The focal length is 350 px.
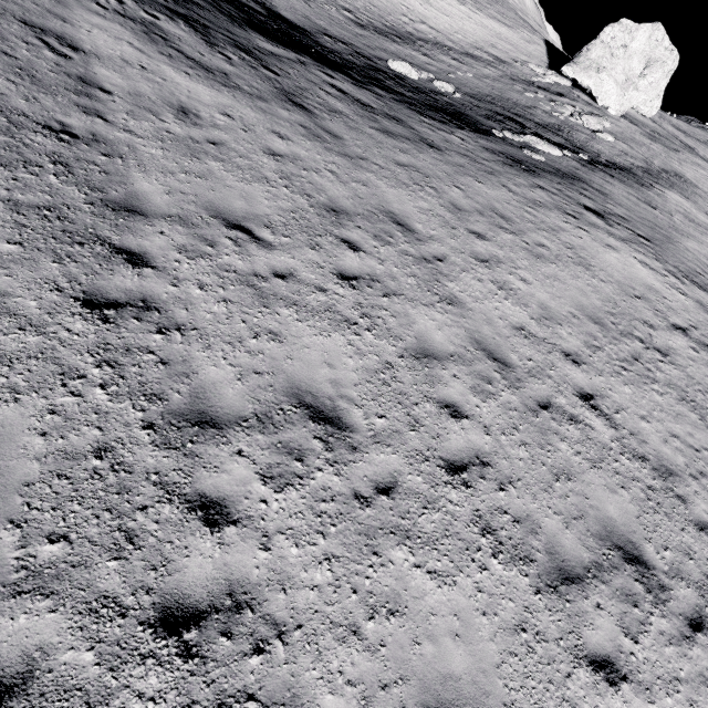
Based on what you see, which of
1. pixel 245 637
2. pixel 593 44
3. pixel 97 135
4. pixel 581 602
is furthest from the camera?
pixel 593 44

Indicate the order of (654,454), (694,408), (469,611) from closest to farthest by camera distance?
1. (469,611)
2. (654,454)
3. (694,408)

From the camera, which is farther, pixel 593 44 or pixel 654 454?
pixel 593 44

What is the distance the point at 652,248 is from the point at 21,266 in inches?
731

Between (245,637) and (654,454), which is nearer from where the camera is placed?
(245,637)

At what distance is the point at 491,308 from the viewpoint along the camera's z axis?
27.5 feet

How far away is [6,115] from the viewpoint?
6.19m

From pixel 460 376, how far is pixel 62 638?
250 inches

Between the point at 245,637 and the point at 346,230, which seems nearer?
the point at 245,637

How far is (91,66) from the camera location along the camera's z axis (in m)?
8.07

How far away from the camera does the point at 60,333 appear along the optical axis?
459cm

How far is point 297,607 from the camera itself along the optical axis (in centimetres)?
404

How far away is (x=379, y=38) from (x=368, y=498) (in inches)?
1243

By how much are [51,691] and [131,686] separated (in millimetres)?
611

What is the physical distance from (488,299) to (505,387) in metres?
2.42

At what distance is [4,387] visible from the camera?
4.05m

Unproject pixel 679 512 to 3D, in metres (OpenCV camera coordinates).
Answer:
(6.49, 3.16, 7.05)

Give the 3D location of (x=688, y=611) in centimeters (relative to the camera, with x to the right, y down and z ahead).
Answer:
(565, 435, 598)

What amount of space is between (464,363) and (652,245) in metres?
12.5

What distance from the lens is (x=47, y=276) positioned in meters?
4.93

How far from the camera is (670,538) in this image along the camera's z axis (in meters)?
6.64

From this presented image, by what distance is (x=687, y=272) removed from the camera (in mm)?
13836

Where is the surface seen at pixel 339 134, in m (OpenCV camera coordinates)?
(-0.45, -6.68, 10.77)
